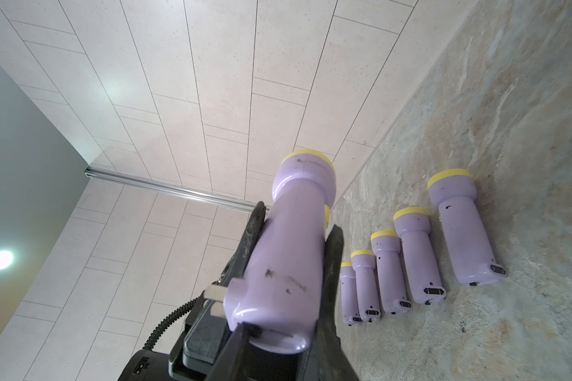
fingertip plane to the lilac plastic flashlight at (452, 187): 7.6 inches
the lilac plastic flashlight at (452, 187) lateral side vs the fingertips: right
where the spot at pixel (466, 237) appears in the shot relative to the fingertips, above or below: above
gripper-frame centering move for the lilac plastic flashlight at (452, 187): right by 8.2 inches; down by 0.8 inches
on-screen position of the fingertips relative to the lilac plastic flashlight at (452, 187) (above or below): below
